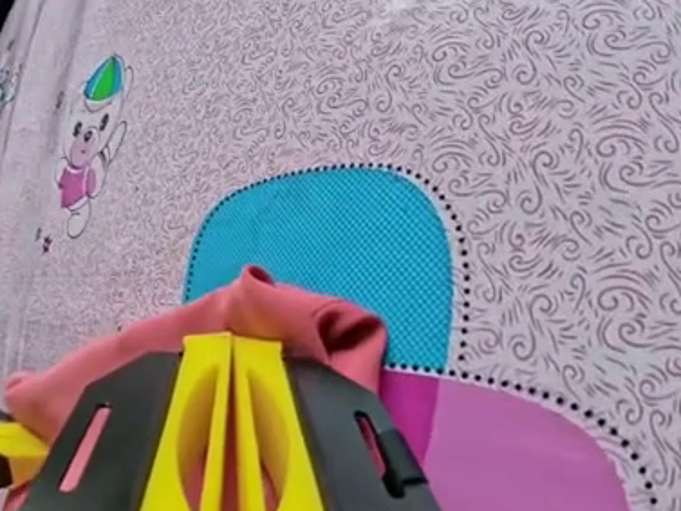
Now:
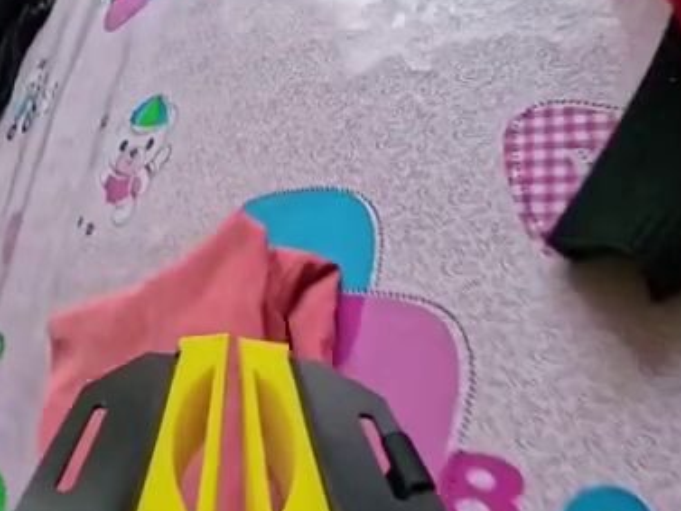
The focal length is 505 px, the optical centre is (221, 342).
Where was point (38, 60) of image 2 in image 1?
[7, 42]
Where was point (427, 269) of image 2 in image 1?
[567, 333]
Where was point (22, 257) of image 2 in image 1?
out of view
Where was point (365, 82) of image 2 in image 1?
out of view
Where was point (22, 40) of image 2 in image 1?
out of view
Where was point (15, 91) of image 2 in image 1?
out of view
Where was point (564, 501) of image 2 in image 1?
out of view
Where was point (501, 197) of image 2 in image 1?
out of view
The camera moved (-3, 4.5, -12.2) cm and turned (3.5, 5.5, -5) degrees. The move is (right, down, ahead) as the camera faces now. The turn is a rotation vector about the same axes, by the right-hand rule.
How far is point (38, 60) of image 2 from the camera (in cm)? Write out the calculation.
Match in image 1: (7, 42)
Lens distortion: too large to triangulate
Depth: about 77.4 cm
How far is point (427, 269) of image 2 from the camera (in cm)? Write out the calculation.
Match in image 1: (567, 333)
Lens distortion: too large to triangulate
Depth: about 22.9 cm
